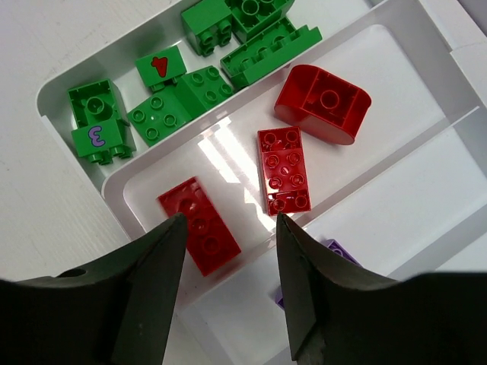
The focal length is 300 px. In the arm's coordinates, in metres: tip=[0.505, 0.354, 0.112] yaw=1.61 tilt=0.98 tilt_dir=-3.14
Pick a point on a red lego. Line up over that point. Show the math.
Red lego: pixel (316, 102)
Going straight down, the gripper lands at: (228, 218)
Offset right in the picture ≈ 0.058 m
Offset up in the picture ≈ 0.080 m
Picture right, in the arm's axes = (cos(yaw), sin(yaw)) = (cos(1.61), sin(1.61)) = (-0.039, 0.999)
Picture up, in the arm's axes = (-sin(yaw), cos(yaw)) = (-0.999, -0.039)
Move = offset right × picture right + offset up × picture up = 0.058 × (-0.039, 0.999) + 0.080 × (-0.999, -0.039) = (-0.082, 0.055) m
Goal = tip + move = (0.505, 0.354) + (-0.082, 0.055) = (0.423, 0.409) m
Distance to move = √((-0.082)² + 0.055²) = 0.099 m
Lined up to begin with (within 0.02 m)? 0.099 ≥ 0.02, so no
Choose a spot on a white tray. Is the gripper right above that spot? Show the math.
White tray: pixel (399, 195)
Going straight down, the gripper lands at: (228, 218)
Offset right in the picture ≈ 0.140 m
Offset up in the picture ≈ 0.020 m
Picture right, in the arm's axes = (cos(yaw), sin(yaw)) = (cos(1.61), sin(1.61)) = (-0.039, 0.999)
Picture up, in the arm's axes = (-sin(yaw), cos(yaw)) = (-0.999, -0.039)
Move = offset right × picture right + offset up × picture up = 0.140 × (-0.039, 0.999) + 0.020 × (-0.999, -0.039) = (-0.025, 0.139) m
Goal = tip + move = (0.505, 0.354) + (-0.025, 0.139) = (0.480, 0.493) m
Distance to move = √((-0.025)² + 0.139²) = 0.141 m
Lined up (within 0.02 m)? 0.141 ≥ 0.02, so no
